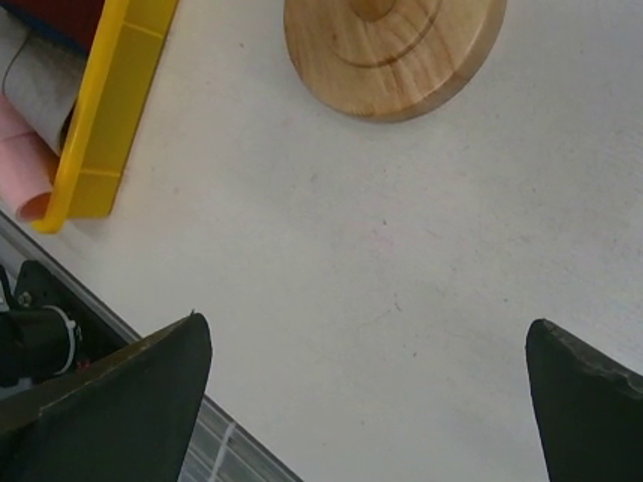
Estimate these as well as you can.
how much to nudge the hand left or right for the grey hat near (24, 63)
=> left 26.9 cm
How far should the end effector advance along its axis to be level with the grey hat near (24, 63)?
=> around 30.7 cm
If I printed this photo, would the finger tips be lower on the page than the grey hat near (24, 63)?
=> yes
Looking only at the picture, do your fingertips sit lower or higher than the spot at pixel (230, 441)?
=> higher
